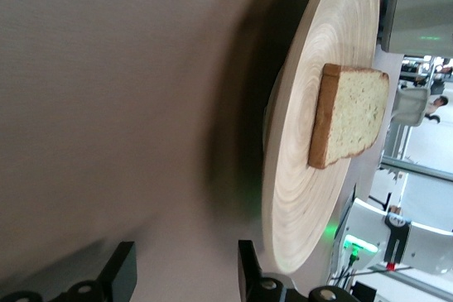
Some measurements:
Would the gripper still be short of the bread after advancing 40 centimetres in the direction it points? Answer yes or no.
No.
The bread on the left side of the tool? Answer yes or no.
No.
